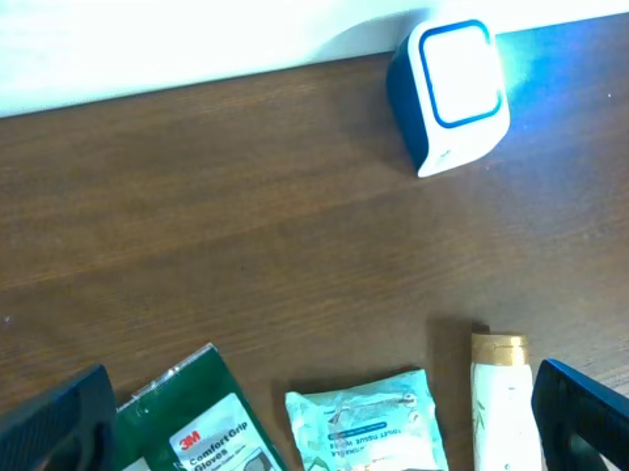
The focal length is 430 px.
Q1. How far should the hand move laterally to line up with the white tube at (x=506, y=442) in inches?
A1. 6.0 in right

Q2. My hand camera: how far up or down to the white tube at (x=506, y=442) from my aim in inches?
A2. 9.5 in down

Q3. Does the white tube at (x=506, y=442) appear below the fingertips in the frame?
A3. yes

